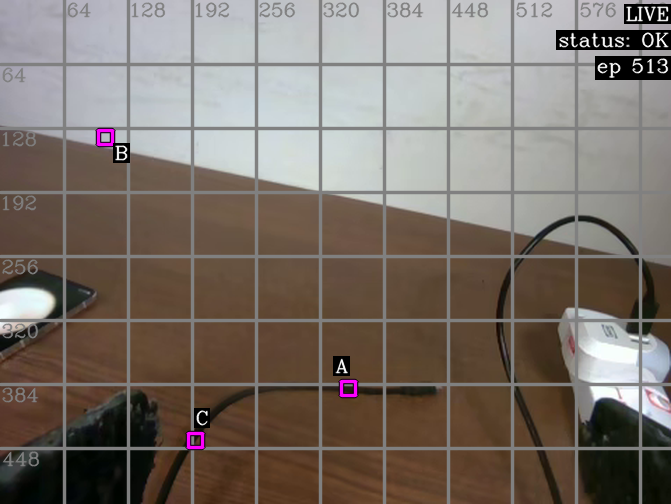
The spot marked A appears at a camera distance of 33.1 centimetres.
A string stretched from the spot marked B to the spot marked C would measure 55.8 centimetres.
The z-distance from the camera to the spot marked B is 69.5 centimetres.
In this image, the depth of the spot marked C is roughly 28.4 centimetres.
